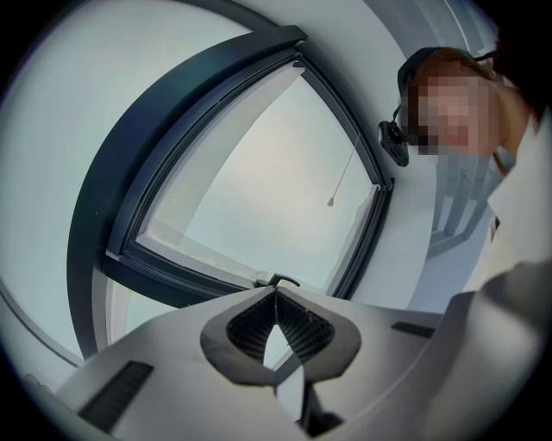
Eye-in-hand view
Query: between the surface at x=329, y=178 and the surface at x=213, y=182 which is further from camera
Result: the surface at x=329, y=178
Query: Could you check which is nearer to the camera, the surface at x=341, y=278 or the surface at x=215, y=227?
Result: the surface at x=215, y=227
Query: Depth-wise, how much farther is the surface at x=320, y=128 than the surface at x=222, y=245?
Result: 3.3 inches
Query: what is distance of the surface at x=336, y=164 to the camera
Result: 18.8 inches
